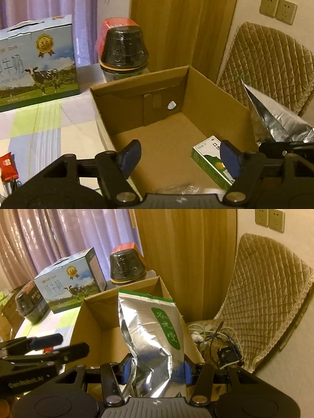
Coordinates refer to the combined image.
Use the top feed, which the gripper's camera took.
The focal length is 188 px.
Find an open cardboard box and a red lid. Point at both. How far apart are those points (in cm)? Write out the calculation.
Open cardboard box: at (210, 99), depth ≈ 36.7 cm
Red lid: at (119, 22), depth ≈ 44.4 cm
Difference across the image ≈ 29.9 cm
Depth difference = 44.4 - 36.7 = 7.7 cm
Distance = √(difference across the image² + depth difference²) = √(29.9² + 7.7²) = 30.9 cm
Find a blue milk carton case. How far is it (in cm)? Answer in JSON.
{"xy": [32, 64], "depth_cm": 33.7}
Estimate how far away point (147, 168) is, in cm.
32.8
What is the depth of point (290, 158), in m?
0.082
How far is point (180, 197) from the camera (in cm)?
6.1
